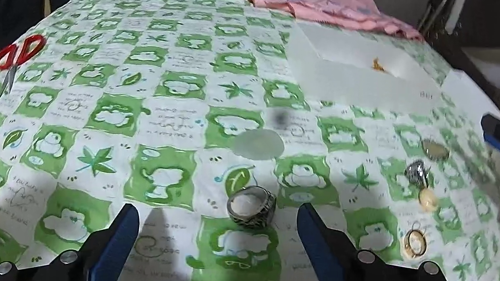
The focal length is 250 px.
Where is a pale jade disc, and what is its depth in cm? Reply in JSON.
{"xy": [258, 144], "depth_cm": 17.6}
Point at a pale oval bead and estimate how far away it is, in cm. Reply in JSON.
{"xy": [428, 198], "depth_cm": 15.1}
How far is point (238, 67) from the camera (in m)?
0.247
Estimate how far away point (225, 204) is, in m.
0.141
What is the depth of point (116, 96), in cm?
19.8
